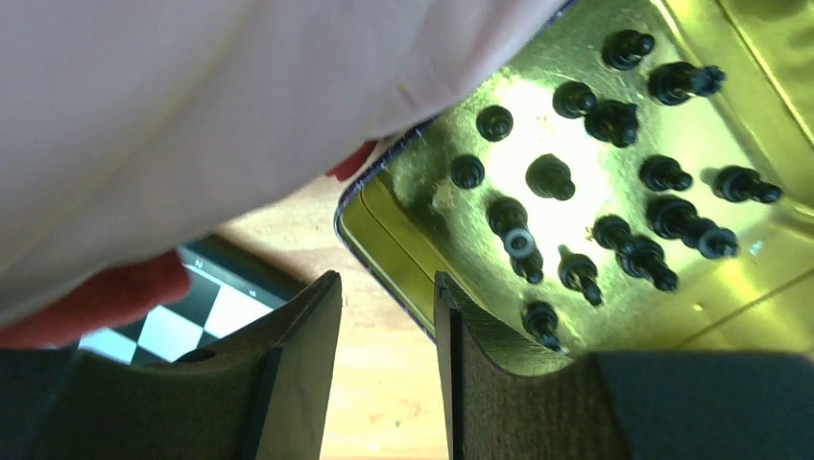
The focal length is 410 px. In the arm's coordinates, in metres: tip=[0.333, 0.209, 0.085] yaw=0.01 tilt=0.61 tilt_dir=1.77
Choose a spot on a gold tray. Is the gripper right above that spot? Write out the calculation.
Gold tray: pixel (768, 278)
Going straight down, the gripper lands at: (408, 233)
Offset right in the image ≈ 0.175 m
Offset up in the image ≈ -0.018 m
Image right, in the arm's axes = (cos(yaw), sin(yaw)) = (cos(0.01), sin(0.01)) = (1.000, 0.010)
Image up, in the arm's axes = (-sin(yaw), cos(yaw)) = (-0.010, 1.000)
Move = offset right × image right + offset up × image up = 0.175 × (1.000, 0.010) + (-0.018) × (-0.010, 1.000) = (0.175, -0.016) m
Target = tip + move = (0.333, 0.209) + (0.175, -0.016) = (0.508, 0.193) m
Distance to move = √(0.175² + (-0.016)²) = 0.176 m
Lined up (within 0.02 m)? 0.176 ≥ 0.02, so no
